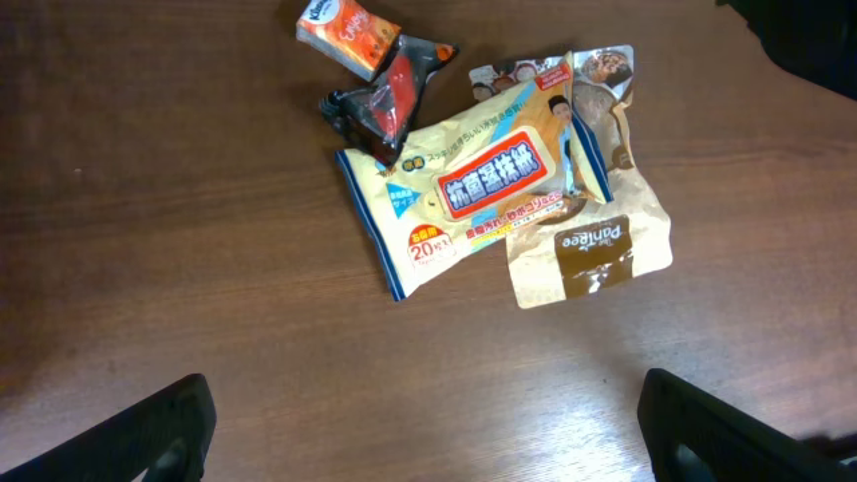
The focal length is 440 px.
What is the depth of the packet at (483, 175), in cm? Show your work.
Actual span: about 18.6 cm
Edges: (366, 227), (576, 136)
Apparent span = sqrt((576 - 366)^2 + (227 - 136)^2) = 229 px
Depth = focal length * actual span / apparent span = 440 * 18.6 / 229 = 35.7 cm
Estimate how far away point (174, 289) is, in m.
0.347
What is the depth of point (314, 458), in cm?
35.9
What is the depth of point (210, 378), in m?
0.347
